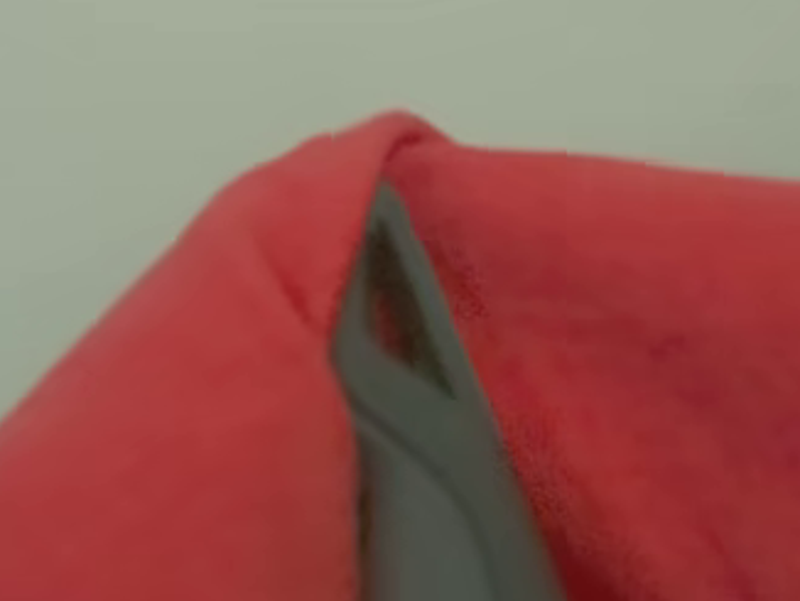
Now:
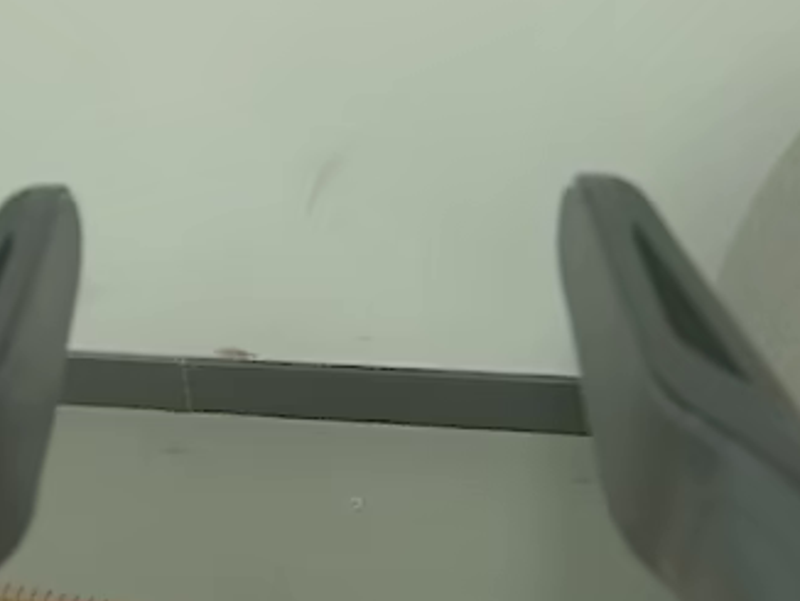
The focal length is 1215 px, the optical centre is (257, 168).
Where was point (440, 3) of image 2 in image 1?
out of view
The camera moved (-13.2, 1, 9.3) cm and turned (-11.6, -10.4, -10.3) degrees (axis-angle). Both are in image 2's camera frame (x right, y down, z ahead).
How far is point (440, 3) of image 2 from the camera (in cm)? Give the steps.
Same point in image 1: out of view, so can't triangulate
Depth by eye ≈ 62.4 cm
